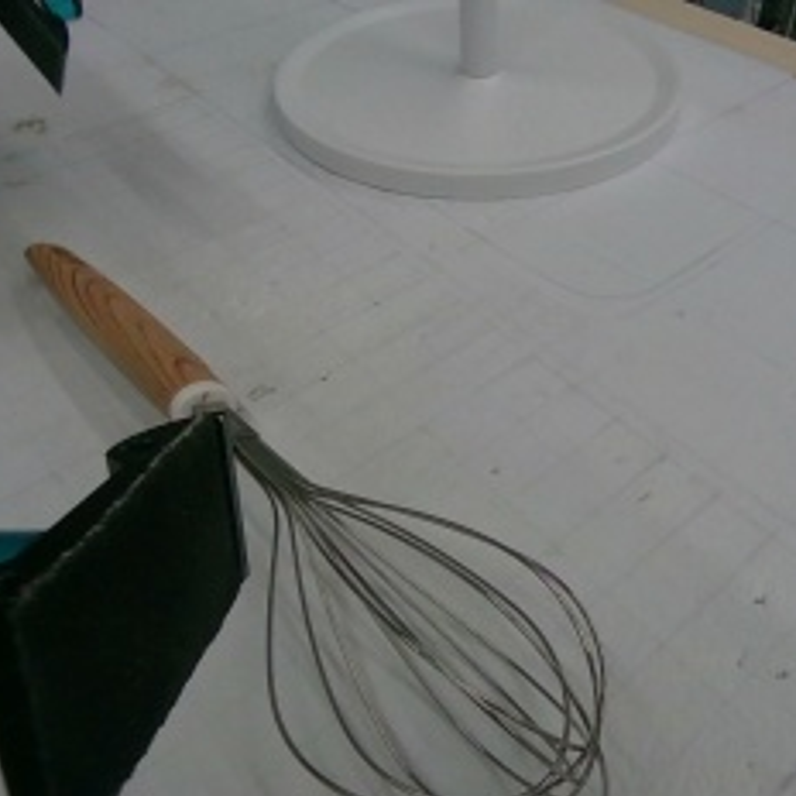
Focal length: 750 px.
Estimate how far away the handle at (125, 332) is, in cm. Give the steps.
Physical size ≈ 1.7 cm
Endpoints: (107, 352), (145, 313)
Size in pixels = √((145 − 107)² + (352 − 313)²) = 54 px
Distance = focal length × physical size / size in pixels = 750 × 1.7 / 54 = 23.6 cm
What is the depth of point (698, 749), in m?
0.166
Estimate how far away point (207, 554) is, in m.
0.081
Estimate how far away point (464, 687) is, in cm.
17.5
